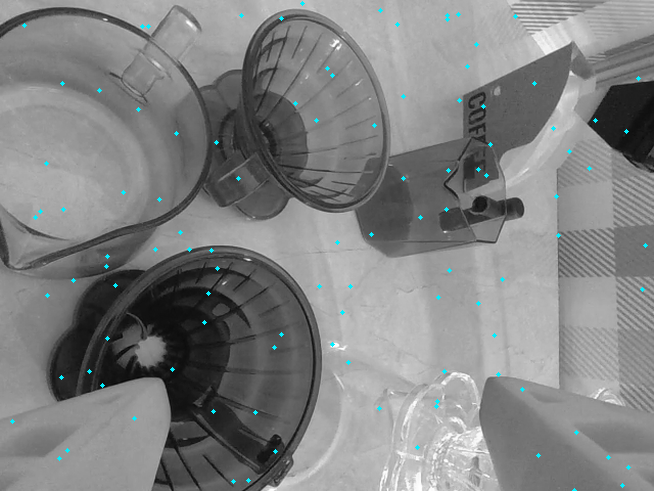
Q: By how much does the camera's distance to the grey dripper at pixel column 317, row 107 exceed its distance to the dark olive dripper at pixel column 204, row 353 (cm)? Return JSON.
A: {"value_cm": 3.8}
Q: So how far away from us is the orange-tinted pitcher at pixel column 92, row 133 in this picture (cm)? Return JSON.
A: {"value_cm": 20.7}
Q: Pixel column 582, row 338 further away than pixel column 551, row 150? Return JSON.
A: {"value": true}
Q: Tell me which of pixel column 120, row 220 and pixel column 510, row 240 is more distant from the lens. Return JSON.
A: {"value": "pixel column 510, row 240"}
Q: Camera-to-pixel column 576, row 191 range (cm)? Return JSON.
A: {"value_cm": 75.5}
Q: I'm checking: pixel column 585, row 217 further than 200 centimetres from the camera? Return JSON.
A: {"value": false}
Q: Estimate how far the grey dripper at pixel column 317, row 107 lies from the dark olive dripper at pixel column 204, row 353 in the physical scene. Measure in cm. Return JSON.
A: {"value_cm": 16.4}
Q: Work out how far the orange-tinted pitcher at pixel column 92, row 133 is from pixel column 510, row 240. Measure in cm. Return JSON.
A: {"value_cm": 53.2}
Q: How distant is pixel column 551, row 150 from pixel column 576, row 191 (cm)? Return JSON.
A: {"value_cm": 39.8}
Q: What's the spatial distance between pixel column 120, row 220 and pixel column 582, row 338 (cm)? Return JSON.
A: {"value_cm": 77.3}
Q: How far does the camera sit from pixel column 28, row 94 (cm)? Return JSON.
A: {"value_cm": 18.9}
